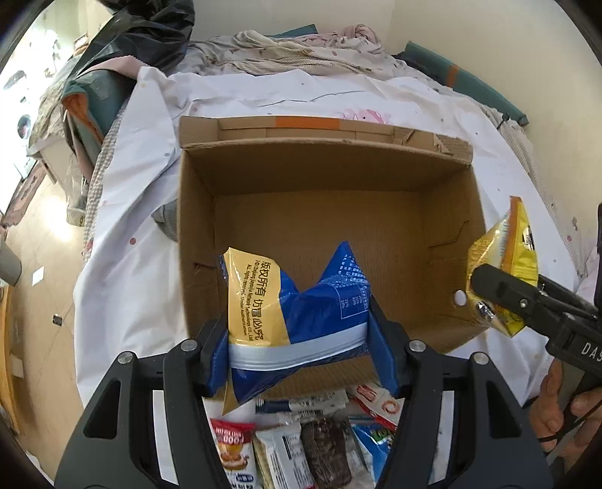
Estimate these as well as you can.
distance camera the white sheet located at (124, 286)
[1] 5.7 inches
[2] 13.6 inches
[3] 3.7 inches
[4] 8.8 inches
4
Tell me the distance from the viewpoint to the point at (199, 73).
[1] 62.8 inches
[2] 38.3 inches
[3] 23.4 inches
[4] 102.9 inches
3
Which is more close to camera, the point at (233, 350) or the point at (459, 112)?
[1] the point at (233, 350)
[2] the point at (459, 112)
1
Please compare the point at (189, 198) and the point at (286, 269) and say which is nearer to the camera.
[1] the point at (189, 198)
[2] the point at (286, 269)
1
